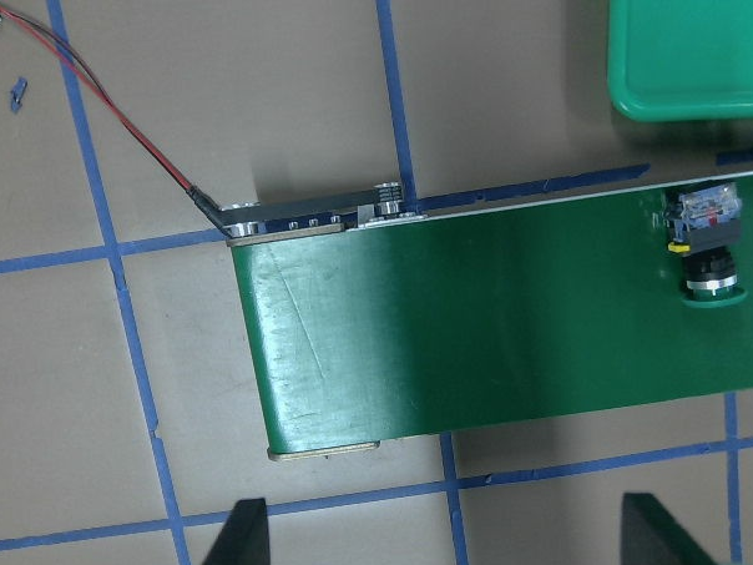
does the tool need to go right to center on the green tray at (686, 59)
Yes.

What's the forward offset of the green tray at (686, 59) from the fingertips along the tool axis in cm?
Around 29.7 cm.

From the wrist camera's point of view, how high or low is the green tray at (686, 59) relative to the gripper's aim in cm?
20.7 cm up.

